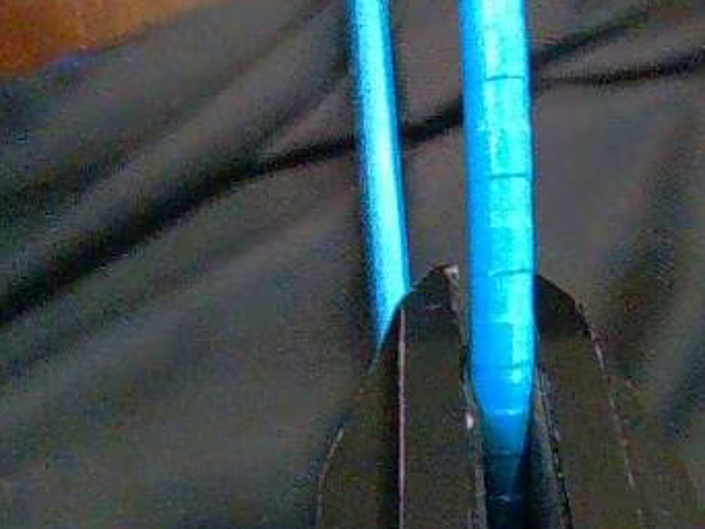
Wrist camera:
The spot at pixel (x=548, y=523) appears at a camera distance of 73 millimeters.
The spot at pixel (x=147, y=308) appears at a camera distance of 157 millimeters.
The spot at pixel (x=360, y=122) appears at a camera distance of 165 millimeters.
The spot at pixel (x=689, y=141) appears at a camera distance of 167 millimeters.
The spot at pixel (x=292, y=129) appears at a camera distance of 165 millimeters.
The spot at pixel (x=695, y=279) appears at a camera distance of 160 millimeters.
